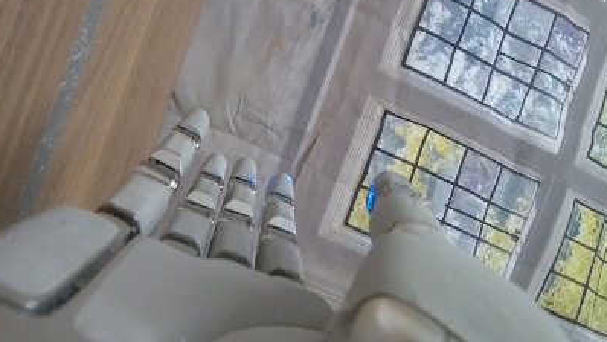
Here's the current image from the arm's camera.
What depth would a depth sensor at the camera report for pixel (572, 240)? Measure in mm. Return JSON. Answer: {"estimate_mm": 594}
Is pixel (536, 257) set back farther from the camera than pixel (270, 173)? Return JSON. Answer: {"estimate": true}
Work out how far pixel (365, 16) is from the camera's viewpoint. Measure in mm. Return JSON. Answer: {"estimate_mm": 509}
